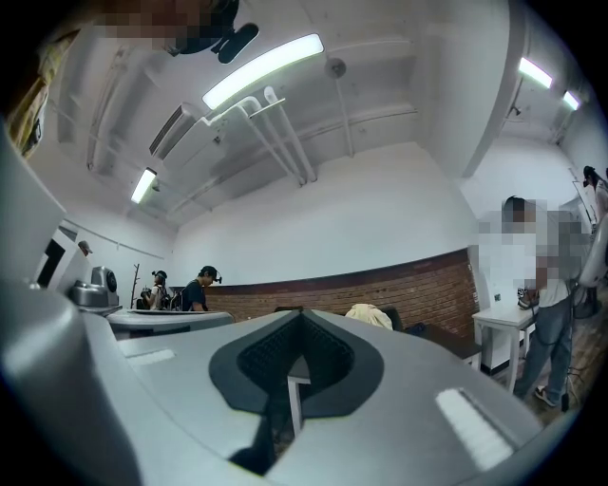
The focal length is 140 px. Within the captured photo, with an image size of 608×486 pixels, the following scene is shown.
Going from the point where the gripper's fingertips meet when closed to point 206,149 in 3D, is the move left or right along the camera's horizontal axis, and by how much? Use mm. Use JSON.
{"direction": "left", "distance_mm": 1227}

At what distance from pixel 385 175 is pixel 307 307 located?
1.999 m

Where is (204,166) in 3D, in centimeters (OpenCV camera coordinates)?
(-140.2, -104.1, 164.7)

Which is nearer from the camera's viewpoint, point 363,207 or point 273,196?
point 363,207

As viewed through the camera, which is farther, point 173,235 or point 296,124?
point 173,235

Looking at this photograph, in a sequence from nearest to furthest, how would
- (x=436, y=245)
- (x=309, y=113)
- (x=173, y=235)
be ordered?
(x=436, y=245) < (x=309, y=113) < (x=173, y=235)

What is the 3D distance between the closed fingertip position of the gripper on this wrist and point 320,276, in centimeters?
154.2

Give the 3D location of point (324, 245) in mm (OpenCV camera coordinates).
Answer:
(239, 59, 1700)

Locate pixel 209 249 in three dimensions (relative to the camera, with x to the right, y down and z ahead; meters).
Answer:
(-1.897, 0.175, 2.559)

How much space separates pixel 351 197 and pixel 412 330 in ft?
5.405

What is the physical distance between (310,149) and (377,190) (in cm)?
116.2

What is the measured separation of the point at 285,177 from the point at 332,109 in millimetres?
1298

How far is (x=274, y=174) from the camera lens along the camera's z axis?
2340 millimetres

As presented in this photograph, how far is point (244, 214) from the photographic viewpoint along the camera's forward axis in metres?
2.462

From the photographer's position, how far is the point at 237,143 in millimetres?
1803

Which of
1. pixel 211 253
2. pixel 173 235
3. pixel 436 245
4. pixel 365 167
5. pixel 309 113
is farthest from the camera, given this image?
pixel 173 235

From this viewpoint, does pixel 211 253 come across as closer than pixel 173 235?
Yes

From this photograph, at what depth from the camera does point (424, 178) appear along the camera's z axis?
1471 mm

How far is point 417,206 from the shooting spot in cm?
141.1

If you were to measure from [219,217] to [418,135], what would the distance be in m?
3.917

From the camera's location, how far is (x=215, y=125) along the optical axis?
1.153 meters

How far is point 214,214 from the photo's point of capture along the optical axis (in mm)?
2913

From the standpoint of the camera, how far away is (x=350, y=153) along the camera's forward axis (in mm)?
1965

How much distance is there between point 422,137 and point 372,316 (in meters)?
2.578

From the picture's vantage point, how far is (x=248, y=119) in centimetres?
113.7

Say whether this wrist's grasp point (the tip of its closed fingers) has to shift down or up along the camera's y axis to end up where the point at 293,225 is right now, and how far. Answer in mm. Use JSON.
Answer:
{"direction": "up", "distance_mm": 261}

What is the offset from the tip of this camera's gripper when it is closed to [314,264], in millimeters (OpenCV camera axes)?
(131, 229, 1562)
